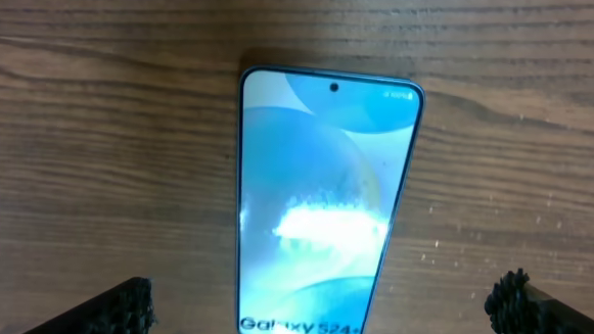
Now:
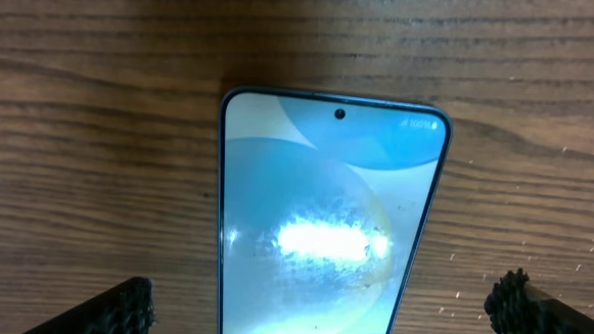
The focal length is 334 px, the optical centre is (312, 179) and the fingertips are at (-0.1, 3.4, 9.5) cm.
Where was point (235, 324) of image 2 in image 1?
[250, 270]
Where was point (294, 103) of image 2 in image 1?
[298, 79]
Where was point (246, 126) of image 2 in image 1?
[260, 97]
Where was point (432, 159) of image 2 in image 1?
[409, 124]
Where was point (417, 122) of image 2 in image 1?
[396, 93]
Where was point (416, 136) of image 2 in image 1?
[395, 105]
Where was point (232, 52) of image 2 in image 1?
[248, 38]
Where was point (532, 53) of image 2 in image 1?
[490, 37]
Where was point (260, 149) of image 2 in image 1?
[271, 117]
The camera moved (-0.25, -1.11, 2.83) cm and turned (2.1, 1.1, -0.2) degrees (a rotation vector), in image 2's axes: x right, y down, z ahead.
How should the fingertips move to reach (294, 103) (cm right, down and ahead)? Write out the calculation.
Match in image 1: (298, 79)
Lens distortion: small, but there's too little parallax to triangulate reliably
Depth ≈ 10.4 cm
Right of the camera = (x - centre x) × depth / focal length = (294 - 312) × 10.4 / 334 = -0.6 cm
Down from the camera = (y - centre y) × depth / focal length = (103 - 179) × 10.4 / 334 = -2.4 cm
Offset = (right, down, depth) - fingertips = (-0.6, -2.4, 10.4) - (-0.1, 3.4, 9.5) = (-0.5, -5.8, 0.9) cm
Between the fingers? no
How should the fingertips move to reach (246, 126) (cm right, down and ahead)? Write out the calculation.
Match in image 1: (260, 97)
Lens distortion: small
Corrected for the turn = (260, 97) rotated by (-2.1, -1.1, 0.2) degrees = (254, 109)
Disparity in y = 109 - 126 = -17 px
Pixels from centre = 109 - 179 = -70 px
Depth = (focal length × move down - pixels from centre × move ahead) / disparity = (334 × (-1.11) - (-70) × 2.83) / (-17) = (-370.74 - (-198.1)) / (-17) = -172.64 / (-17) = 10.2 cm
Right of the camera = (x - centre x) × depth / focal length = (246 - 312) × 10.2 / 334 = -2.0 cm
Down from the camera = (y - centre y) × depth / focal length = (126 - 179) × 10.2 / 334 = -1.6 cm
Offset = (right, down, depth) - fingertips = (-2.0, -1.6, 10.2) - (-0.1, 3.4, 9.5) = (-1.9, -5.0, 0.7) cm
Between the fingers? no
